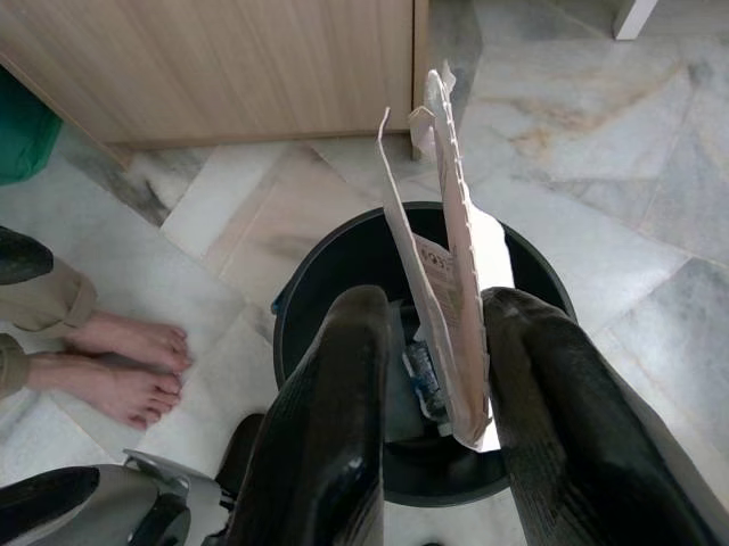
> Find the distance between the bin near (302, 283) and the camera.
47.3 cm.
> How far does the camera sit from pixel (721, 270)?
71.5 cm.
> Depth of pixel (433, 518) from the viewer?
63.4 cm.
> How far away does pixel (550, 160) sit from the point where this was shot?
80.2 cm.
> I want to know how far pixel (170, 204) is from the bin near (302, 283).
49.1 cm.
